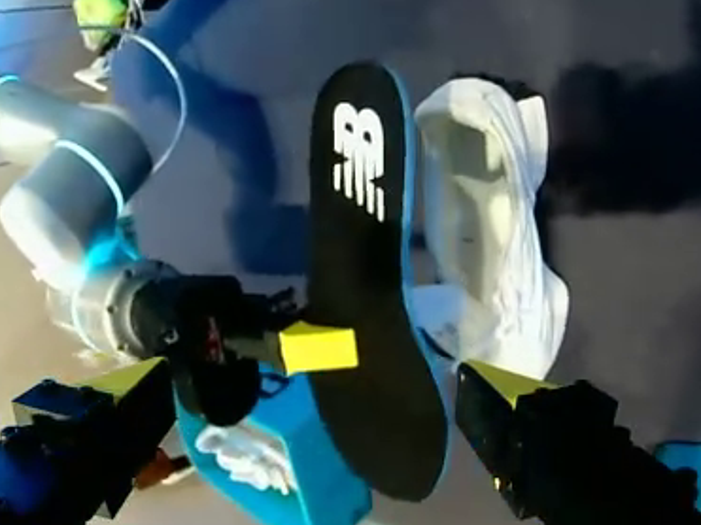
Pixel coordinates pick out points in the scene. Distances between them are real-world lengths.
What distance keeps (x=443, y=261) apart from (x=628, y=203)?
171 millimetres

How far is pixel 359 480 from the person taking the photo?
577 mm

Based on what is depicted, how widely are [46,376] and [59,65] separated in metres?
1.856

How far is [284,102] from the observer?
46.9cm

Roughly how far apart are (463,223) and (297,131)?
25.1 centimetres

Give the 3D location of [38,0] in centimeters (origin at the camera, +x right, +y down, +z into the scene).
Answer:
(-149.2, -122.0, 116.2)

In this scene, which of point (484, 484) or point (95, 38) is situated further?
point (95, 38)

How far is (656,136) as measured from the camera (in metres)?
0.239

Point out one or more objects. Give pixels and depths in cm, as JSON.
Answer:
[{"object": "insole", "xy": [365, 265], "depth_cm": 19.6}]

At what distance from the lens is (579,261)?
315 mm

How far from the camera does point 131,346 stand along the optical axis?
291mm

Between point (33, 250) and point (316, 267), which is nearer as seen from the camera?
point (316, 267)

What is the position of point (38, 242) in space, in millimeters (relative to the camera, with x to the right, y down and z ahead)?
(-275, -9, 276)

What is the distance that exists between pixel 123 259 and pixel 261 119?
0.268 metres

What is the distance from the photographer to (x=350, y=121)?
0.191 metres

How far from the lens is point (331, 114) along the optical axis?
0.645ft

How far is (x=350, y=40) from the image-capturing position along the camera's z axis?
0.382m
